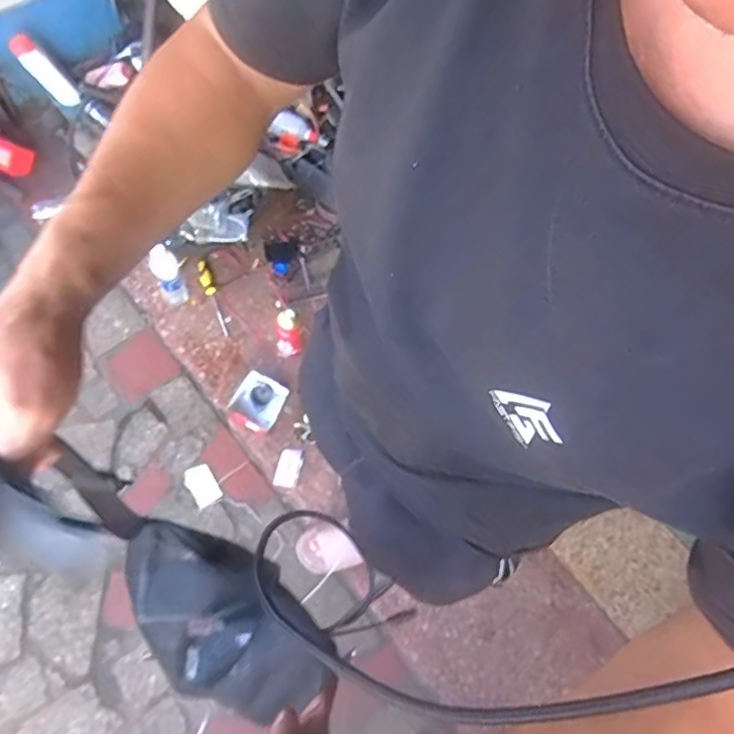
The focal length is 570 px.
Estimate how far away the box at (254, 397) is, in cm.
142.8
